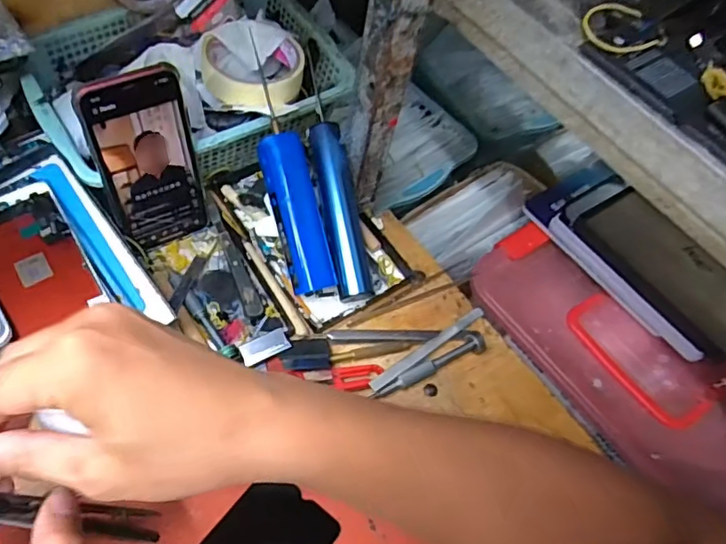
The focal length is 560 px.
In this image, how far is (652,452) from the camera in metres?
0.489

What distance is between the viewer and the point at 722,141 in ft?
0.990

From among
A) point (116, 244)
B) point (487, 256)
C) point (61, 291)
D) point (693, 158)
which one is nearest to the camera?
point (693, 158)

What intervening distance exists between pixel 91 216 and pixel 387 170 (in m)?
0.368

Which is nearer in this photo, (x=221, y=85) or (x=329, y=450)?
(x=329, y=450)

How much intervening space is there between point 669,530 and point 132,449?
269 millimetres

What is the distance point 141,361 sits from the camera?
211 millimetres

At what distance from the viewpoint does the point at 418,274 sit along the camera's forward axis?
512 mm

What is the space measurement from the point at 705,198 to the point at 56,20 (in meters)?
0.523

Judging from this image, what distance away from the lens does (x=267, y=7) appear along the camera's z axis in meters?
0.583

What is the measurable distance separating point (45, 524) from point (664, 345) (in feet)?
1.688

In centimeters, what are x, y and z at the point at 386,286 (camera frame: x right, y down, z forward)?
(1.9, 1.4, 50.1)

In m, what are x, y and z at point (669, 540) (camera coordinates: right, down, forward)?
(0.153, 0.136, 0.292)

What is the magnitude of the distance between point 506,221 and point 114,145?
430 millimetres

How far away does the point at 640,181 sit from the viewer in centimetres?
33.7

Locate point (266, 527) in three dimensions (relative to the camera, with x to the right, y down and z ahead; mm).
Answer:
(-92, 244, 512)

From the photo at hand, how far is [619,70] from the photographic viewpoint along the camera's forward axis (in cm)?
32.1

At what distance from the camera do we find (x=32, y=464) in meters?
0.216

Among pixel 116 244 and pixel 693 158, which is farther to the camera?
pixel 116 244

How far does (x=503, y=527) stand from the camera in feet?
0.885

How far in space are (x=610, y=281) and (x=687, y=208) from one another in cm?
25.1

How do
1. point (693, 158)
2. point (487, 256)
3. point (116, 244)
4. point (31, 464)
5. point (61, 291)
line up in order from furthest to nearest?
point (487, 256) → point (116, 244) → point (61, 291) → point (693, 158) → point (31, 464)

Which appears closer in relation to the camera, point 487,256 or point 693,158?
point 693,158
